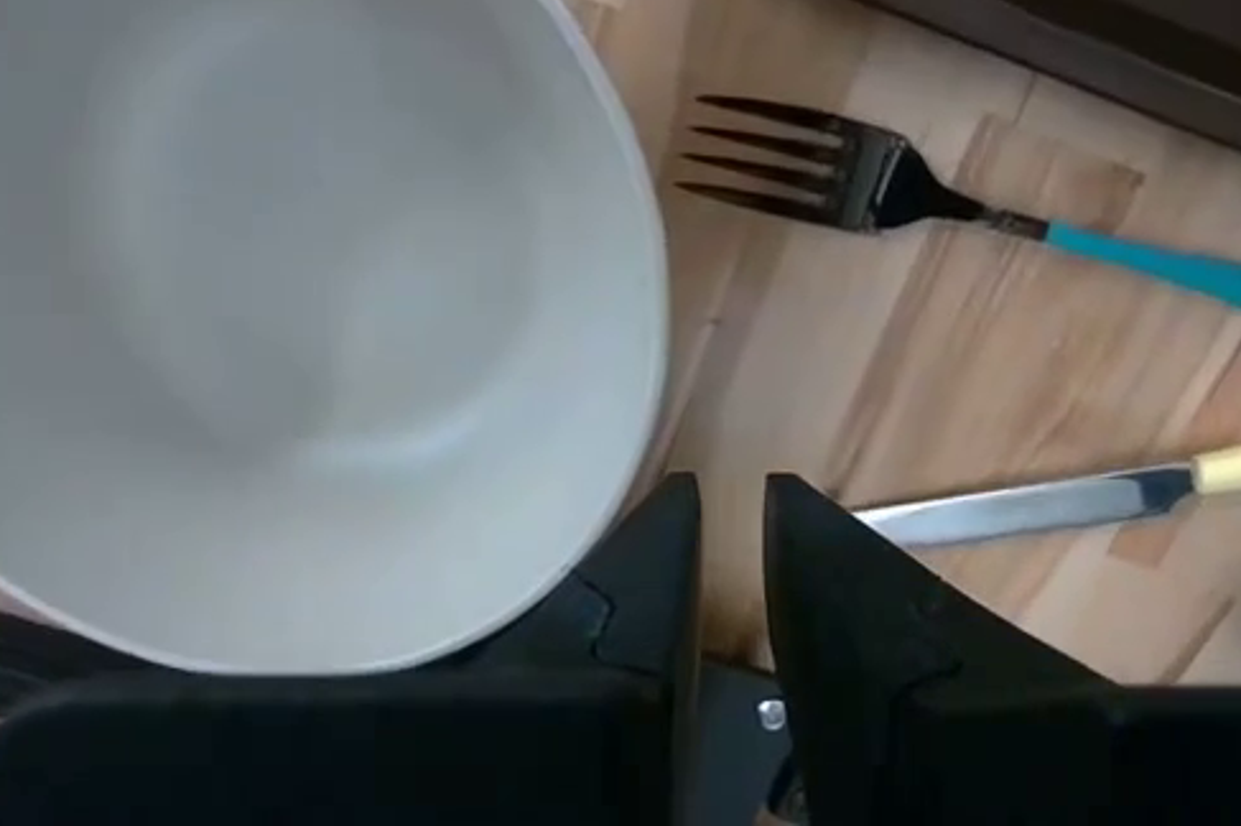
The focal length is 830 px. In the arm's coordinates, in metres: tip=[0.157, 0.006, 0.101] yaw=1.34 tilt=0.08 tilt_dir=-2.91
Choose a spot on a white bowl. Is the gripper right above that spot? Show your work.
White bowl: pixel (256, 251)
Where the gripper would land: (721, 332)
Offset right in the image ≈ -0.120 m
Offset up in the image ≈ 0.021 m
Image right, in the arm's axes = (cos(yaw), sin(yaw)) = (cos(1.34), sin(1.34)) = (0.229, 0.973)
Image up, in the arm's axes = (-sin(yaw), cos(yaw)) = (-0.973, 0.229)
Move = offset right × image right + offset up × image up = -0.120 × (0.229, 0.973) + 0.021 × (-0.973, 0.229) = (-0.048, -0.112) m
Goal = tip + move = (0.157, 0.006) + (-0.048, -0.112) = (0.109, -0.106) m
Distance to move = √((-0.048)² + (-0.112)²) = 0.122 m
Lined up (within 0.02 m)? 0.122 ≥ 0.02, so no
